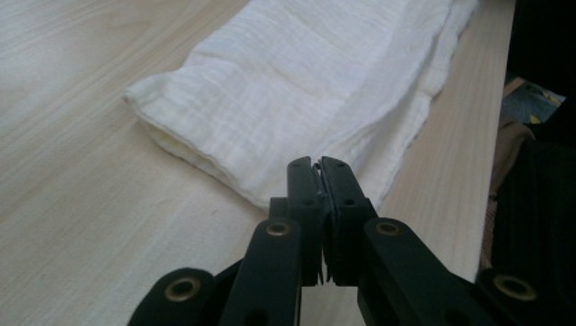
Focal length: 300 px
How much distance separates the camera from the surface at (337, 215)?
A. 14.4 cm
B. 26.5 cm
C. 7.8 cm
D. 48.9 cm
C.
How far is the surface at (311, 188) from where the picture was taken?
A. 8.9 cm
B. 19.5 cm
A.
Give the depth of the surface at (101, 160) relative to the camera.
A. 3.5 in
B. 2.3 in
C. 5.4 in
C.
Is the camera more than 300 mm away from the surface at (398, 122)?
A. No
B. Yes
A.
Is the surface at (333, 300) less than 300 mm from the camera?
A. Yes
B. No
A.
